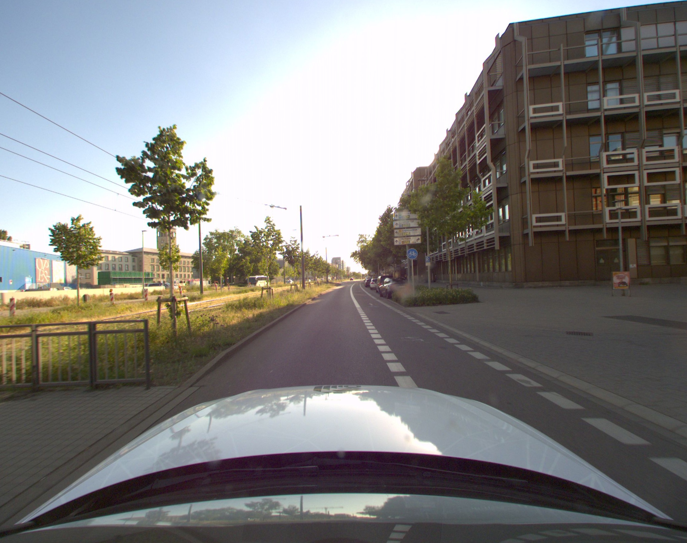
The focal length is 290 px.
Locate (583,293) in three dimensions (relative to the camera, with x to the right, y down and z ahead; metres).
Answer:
(13.88, 1.26, 17.35)

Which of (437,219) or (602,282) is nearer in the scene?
(437,219)

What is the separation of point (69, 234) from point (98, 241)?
138 centimetres

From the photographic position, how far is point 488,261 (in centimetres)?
2899

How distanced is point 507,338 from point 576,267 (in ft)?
70.7

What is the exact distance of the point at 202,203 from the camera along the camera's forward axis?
23.8 feet

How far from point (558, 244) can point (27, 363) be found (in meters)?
28.8

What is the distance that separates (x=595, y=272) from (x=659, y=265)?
4.42m

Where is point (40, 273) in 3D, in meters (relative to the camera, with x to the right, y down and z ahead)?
(-54.30, 0.28, 50.26)

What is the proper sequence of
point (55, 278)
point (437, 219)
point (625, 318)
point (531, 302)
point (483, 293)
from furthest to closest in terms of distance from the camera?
point (55, 278) > point (483, 293) > point (437, 219) > point (531, 302) > point (625, 318)

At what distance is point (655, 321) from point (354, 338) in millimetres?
8460

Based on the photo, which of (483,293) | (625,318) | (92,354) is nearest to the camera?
(92,354)

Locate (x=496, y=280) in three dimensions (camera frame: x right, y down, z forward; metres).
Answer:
(13.96, 0.81, 27.10)

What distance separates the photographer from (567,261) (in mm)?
23048

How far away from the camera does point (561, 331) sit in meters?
7.58

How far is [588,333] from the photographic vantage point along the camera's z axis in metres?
7.27

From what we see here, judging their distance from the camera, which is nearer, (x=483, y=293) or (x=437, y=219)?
(x=437, y=219)

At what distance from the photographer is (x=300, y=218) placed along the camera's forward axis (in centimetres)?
3290

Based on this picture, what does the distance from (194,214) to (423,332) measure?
22.6 ft

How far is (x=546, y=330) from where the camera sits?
304 inches

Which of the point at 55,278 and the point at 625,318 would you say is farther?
the point at 55,278

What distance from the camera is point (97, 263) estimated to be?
1740 cm

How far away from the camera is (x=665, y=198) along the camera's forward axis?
892 inches
